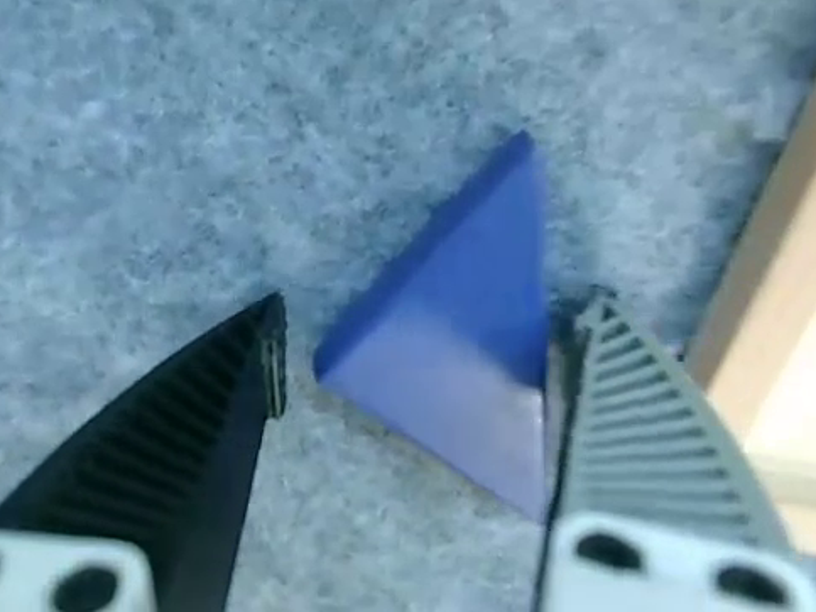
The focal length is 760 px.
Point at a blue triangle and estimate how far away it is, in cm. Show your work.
Location: (451, 291)
Endpoints: (335, 323), (548, 325)
Size in the image = √((548 − 335)² + (325 − 323)²) = 213 px
Actual size ≈ 3.1 cm
Distance = focal length × actual size ÷ size in the image = 760 × 3.1 ÷ 213 = 11.1 cm
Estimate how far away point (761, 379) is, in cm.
11.2
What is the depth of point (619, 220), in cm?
11.1
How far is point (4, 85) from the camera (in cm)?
10.4
